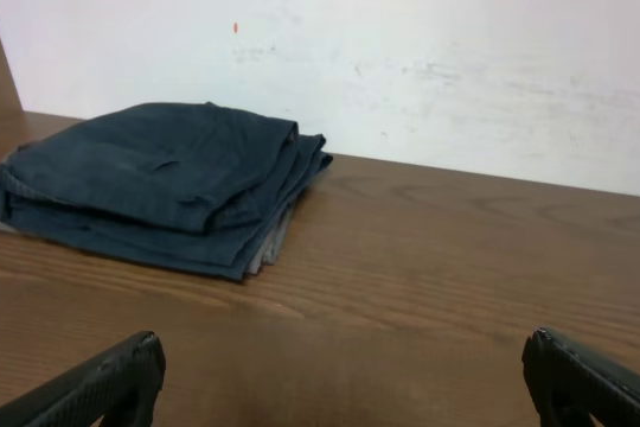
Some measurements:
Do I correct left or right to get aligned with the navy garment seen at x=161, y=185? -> left
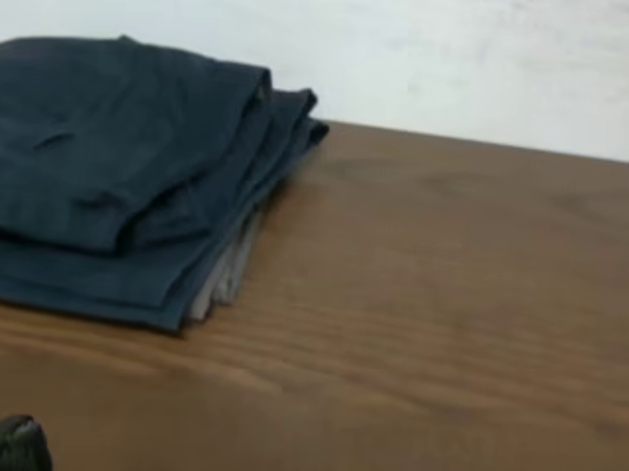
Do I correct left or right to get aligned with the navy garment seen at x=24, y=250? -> left
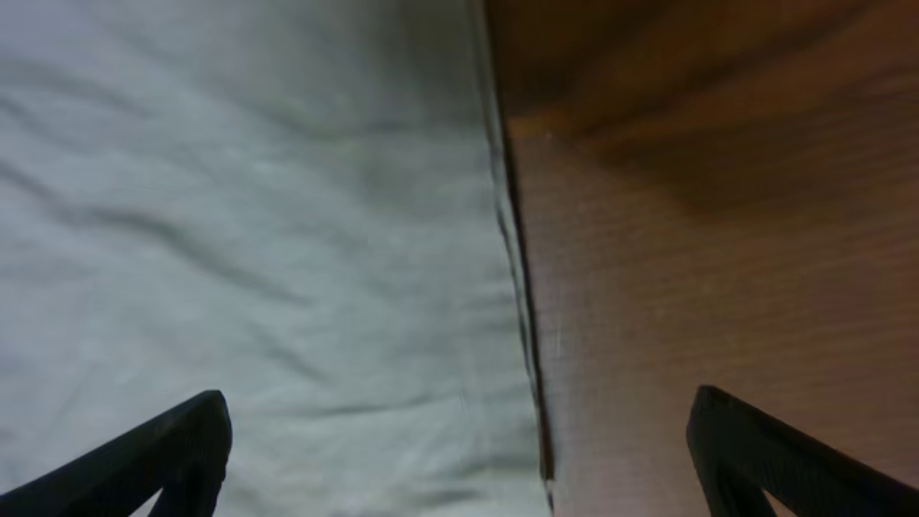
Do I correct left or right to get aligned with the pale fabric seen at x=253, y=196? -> left
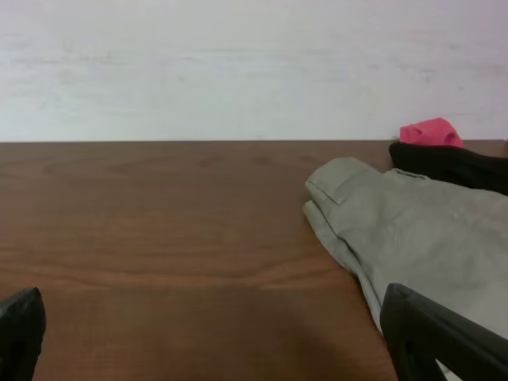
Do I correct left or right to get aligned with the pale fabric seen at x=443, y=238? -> right
